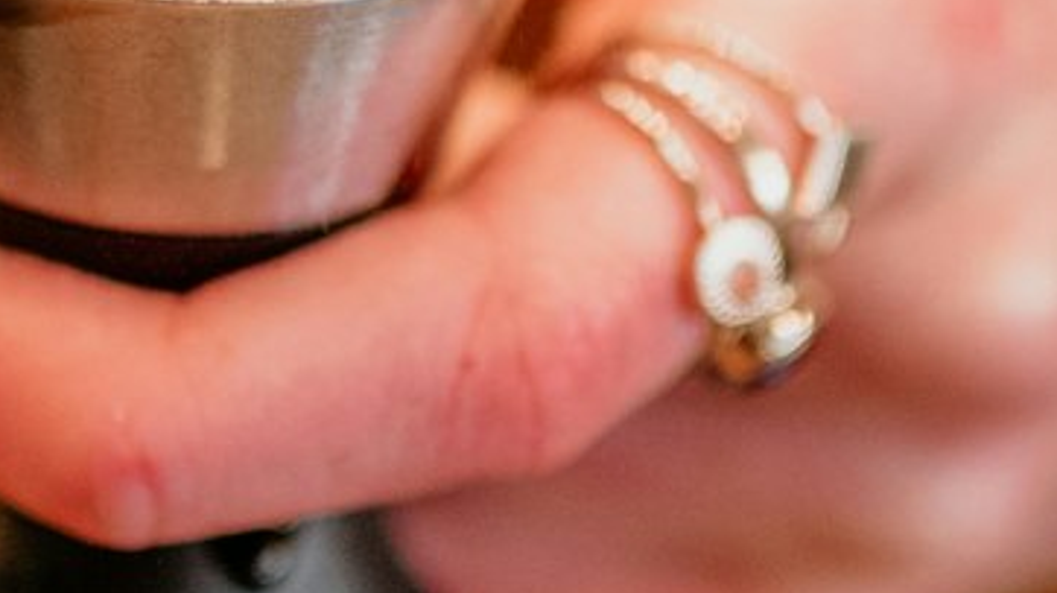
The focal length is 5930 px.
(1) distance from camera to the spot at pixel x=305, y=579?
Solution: Roughly 33.6 cm
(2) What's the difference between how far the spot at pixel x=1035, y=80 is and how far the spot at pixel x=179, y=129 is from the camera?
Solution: Roughly 6.7 cm
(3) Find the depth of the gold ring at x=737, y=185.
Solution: Roughly 33.9 cm
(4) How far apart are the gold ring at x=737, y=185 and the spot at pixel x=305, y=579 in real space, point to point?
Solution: Roughly 3.4 cm
